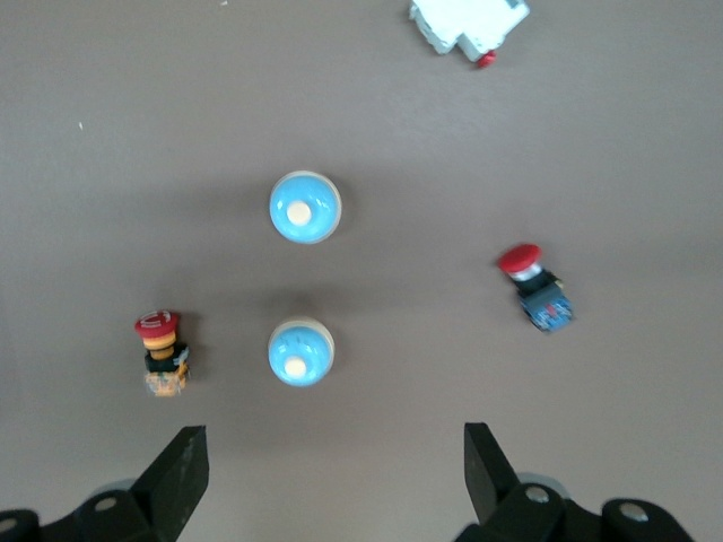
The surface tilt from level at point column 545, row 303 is 6 deg.
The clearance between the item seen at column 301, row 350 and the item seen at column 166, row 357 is 87 millimeters.
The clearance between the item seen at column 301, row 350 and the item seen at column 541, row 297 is 169 millimeters.
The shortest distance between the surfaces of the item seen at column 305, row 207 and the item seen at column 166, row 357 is 140 millimeters.
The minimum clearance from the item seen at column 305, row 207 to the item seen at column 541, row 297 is 147 millimeters.
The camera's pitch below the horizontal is 74 deg.
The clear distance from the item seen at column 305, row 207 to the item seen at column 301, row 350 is 83 millimeters.
